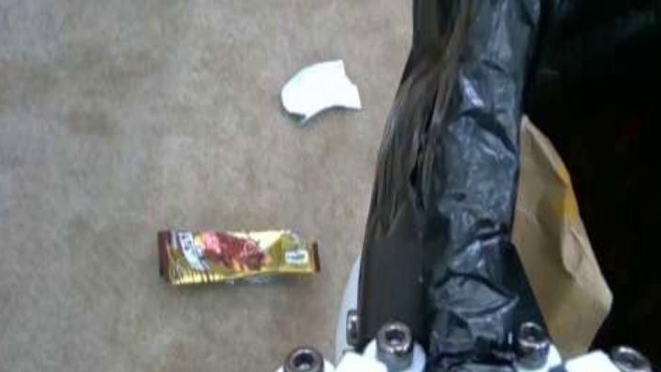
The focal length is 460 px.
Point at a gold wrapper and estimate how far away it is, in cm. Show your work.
Location: (237, 256)
Edges: (159, 257), (319, 257)
Size in pixels = 319 - 159 = 160 px
Actual size ≈ 19.5 cm
Distance = focal length × actual size / size in pixels = 460 × 19.5 / 160 = 56.1 cm
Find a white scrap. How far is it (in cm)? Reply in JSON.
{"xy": [320, 86], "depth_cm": 76.6}
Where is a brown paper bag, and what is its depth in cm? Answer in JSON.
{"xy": [554, 256], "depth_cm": 19.9}
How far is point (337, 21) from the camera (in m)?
0.88
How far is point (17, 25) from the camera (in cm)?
60.3
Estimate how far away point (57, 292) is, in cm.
50.0
